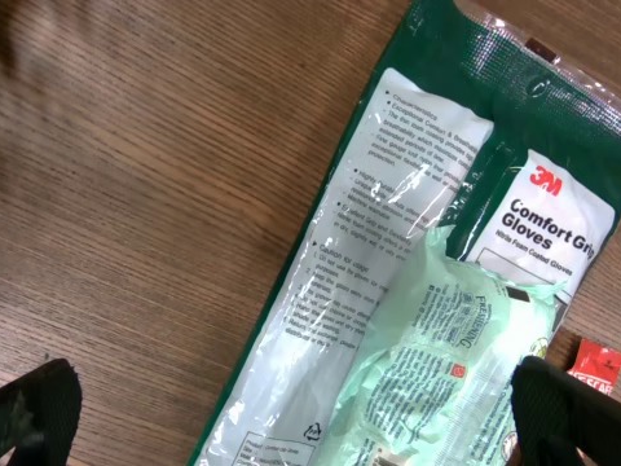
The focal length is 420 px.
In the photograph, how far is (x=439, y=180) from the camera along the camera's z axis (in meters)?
0.18

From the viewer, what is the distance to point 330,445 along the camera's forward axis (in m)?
0.17

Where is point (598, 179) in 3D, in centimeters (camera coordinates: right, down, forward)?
(13.3, -2.5, 19.6)

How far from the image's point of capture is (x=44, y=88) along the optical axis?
0.16 m

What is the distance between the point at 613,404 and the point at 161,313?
0.506ft

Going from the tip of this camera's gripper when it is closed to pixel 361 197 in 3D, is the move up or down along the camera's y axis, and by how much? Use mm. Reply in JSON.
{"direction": "up", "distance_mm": 49}

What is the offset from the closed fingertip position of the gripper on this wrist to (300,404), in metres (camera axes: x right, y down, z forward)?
(-0.001, 0.043, 0.092)

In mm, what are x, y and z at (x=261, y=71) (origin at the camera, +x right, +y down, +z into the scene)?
(-20, -66, 173)

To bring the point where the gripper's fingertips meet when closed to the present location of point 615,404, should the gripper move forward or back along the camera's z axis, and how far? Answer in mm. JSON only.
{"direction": "back", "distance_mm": 22}

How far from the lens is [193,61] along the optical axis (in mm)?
168

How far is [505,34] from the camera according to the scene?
18.6 centimetres

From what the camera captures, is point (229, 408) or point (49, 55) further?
point (229, 408)

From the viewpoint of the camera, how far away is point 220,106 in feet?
0.56

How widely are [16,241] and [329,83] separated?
0.468ft

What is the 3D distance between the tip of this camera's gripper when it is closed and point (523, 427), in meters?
0.05

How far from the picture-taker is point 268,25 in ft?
0.56

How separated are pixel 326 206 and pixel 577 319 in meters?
0.14

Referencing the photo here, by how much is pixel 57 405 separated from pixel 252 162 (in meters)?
0.12

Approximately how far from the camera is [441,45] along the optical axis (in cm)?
18.0

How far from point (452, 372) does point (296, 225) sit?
0.08 metres

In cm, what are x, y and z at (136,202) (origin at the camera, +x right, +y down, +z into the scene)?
(-7.1, -1.2, 16.9)

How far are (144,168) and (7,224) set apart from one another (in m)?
0.06

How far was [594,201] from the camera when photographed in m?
0.19
